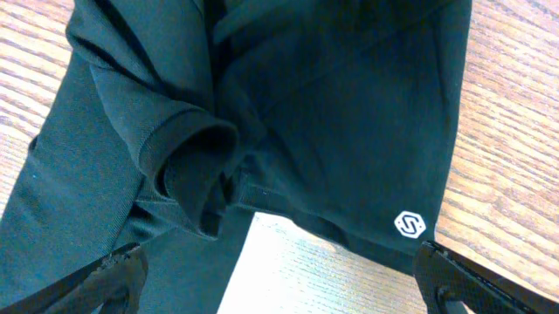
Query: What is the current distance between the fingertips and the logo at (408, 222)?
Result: 5.0 inches.
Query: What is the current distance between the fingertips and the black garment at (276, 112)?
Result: 4.1 inches.
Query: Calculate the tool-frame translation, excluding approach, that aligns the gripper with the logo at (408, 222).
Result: Right by 3.4 inches / down by 2.0 inches.
